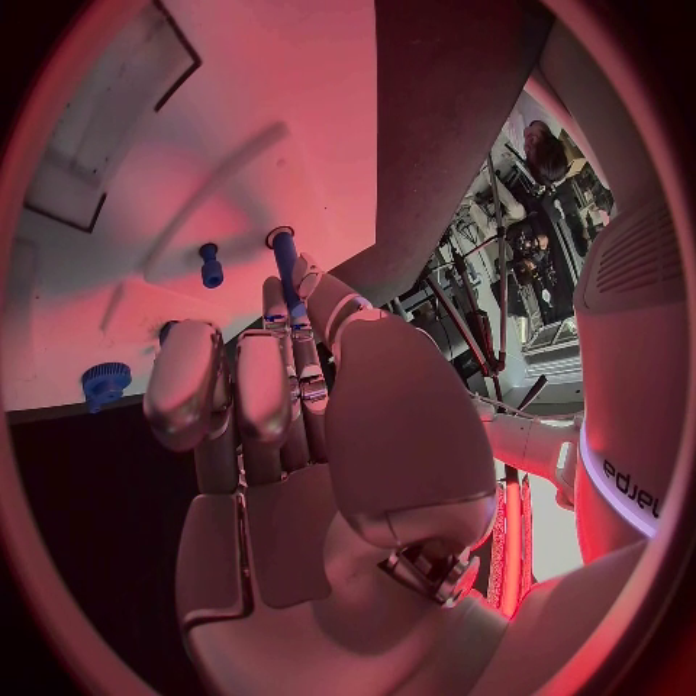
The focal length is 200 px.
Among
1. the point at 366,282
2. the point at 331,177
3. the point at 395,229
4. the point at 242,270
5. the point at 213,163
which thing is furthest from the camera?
the point at 366,282

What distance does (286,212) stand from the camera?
114 mm

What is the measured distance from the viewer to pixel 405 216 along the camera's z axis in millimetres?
201

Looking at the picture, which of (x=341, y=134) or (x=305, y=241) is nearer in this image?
(x=341, y=134)

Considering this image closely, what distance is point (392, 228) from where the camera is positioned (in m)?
0.213

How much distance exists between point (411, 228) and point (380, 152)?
14.3 cm

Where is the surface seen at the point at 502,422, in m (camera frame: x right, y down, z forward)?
(0.361, 0.136, 0.342)

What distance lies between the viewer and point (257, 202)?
0.306 ft

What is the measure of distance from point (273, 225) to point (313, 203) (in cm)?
3.1

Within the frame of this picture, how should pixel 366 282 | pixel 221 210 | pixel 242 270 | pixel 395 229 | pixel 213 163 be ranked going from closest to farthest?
pixel 213 163
pixel 221 210
pixel 242 270
pixel 395 229
pixel 366 282

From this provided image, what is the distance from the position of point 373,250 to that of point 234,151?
0.657ft

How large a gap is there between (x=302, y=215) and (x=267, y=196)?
0.113 ft

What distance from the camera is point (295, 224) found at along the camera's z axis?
0.128m

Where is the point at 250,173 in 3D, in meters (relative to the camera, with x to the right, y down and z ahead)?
(-0.046, -0.070, 0.076)

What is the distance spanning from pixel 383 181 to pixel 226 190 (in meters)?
0.119

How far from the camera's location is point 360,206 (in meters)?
0.151

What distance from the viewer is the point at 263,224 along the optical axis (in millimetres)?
110

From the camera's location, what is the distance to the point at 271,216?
0.358ft

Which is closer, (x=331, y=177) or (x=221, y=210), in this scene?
(x=221, y=210)

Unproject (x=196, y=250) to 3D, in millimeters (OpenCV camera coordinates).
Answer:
(-89, -47, 93)

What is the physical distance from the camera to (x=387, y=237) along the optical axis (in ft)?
0.746

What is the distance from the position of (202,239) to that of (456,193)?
0.269 m
